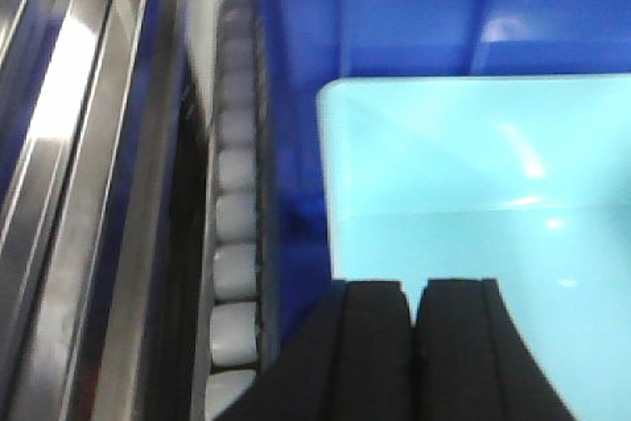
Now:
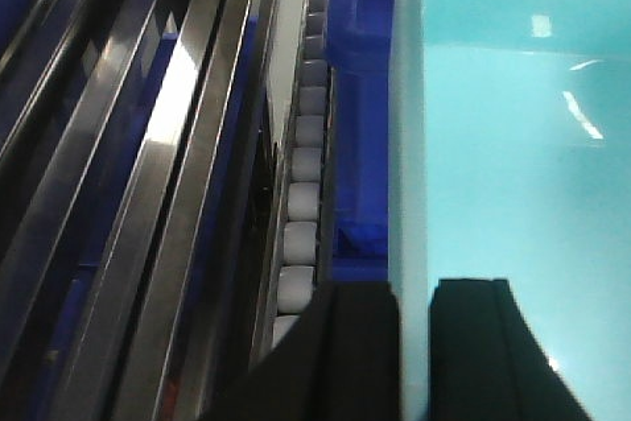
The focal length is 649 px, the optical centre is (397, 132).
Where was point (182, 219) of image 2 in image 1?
[80, 205]
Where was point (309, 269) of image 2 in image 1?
[245, 247]
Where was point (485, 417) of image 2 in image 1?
on the gripper
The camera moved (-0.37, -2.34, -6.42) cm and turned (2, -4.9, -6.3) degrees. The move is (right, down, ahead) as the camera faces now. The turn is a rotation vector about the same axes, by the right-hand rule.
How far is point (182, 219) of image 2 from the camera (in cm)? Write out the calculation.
In image 1: (80, 205)
Lens distortion: small
Corrected for the turn = (80, 205) rotated by (-2, 4.9, 6.3) degrees = (138, 194)
Disparity in x = 138 - 182 = -44 px
Pixels from centre = 138 - 397 = -259 px
Depth = (focal length × move right - pixels from centre × move ahead) / disparity = (649 × (-0.37) - (-259) × (-6.42)) / (-44) = (-240.13 - 1662.78) / (-44) = -1902.91 / (-44) = 43.2 cm
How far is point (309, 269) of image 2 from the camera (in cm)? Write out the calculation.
In image 1: (245, 247)
Lens distortion: small
Corrected for the turn = (245, 247) rotated by (-2, 4.9, 6.3) degrees = (289, 254)
Disparity in x = 289 - 309 = -20 px
Pixels from centre = 289 - 397 = -108 px
Depth = (focal length × move right - pixels from centre × move ahead) / disparity = (649 × (-0.37) - (-108) × (-6.42)) / (-20) = (-240.13 - 693.36) / (-20) = -933.49 / (-20) = 46.7 cm
